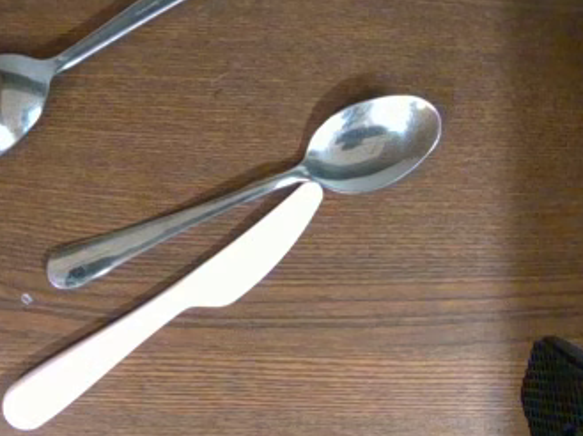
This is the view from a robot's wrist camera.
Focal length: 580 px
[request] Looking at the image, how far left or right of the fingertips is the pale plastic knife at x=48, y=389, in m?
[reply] The sideways correction needed to align the end effector with the pale plastic knife at x=48, y=389 is 0.095 meters left.
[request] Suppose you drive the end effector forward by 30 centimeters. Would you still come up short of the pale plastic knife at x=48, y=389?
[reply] No.
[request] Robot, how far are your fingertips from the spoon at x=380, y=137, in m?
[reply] The spoon at x=380, y=137 sits 0.198 meters from the gripper's fingertips.
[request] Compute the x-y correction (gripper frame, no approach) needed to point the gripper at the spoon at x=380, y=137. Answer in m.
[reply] To center the spoon at x=380, y=137 on the tool axis, the gripper moves 0.059 meters right and 0.037 meters down.
